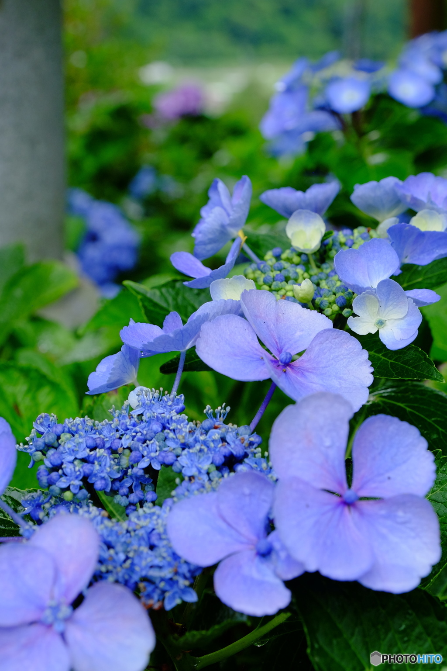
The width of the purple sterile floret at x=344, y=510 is 51 millimeters.
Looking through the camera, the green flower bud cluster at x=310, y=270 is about 285 millimeters away.
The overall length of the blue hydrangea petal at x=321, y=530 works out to 27 millimeters.
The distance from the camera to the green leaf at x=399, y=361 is 257 millimeters.
